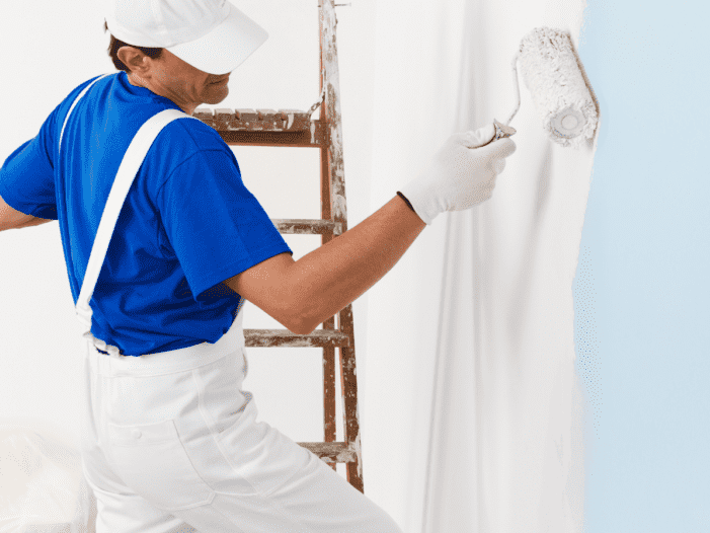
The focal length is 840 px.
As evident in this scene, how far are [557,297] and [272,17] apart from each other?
185 centimetres

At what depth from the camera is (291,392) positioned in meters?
2.75

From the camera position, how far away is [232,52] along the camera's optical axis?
4.02ft

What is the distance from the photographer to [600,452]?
2.89 feet

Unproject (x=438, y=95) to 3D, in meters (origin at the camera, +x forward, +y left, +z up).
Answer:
(1.80, -0.18, 0.37)

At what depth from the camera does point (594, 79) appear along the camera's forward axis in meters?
0.89

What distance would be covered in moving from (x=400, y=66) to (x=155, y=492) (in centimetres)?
138

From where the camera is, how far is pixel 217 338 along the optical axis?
4.23 ft

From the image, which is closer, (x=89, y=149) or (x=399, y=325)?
(x=89, y=149)

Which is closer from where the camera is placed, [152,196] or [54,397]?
[152,196]

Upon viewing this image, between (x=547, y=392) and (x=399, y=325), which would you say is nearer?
(x=547, y=392)

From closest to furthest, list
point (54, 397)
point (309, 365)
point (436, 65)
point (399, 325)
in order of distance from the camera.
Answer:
point (436, 65) → point (399, 325) → point (309, 365) → point (54, 397)

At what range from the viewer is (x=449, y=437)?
1632mm

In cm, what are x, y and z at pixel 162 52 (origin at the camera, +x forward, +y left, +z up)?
(125, 28, 32)

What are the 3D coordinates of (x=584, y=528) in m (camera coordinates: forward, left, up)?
(0.92, -0.25, -0.29)

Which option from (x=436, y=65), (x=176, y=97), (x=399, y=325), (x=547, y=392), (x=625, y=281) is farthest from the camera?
(x=399, y=325)

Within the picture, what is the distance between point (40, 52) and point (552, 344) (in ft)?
8.83

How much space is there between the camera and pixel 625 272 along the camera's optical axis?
0.82 meters

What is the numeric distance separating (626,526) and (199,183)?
25.6 inches

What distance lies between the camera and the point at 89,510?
2.72 metres

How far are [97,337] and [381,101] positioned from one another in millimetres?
1481

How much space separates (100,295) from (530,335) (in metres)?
0.63

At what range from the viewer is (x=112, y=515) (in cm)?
143
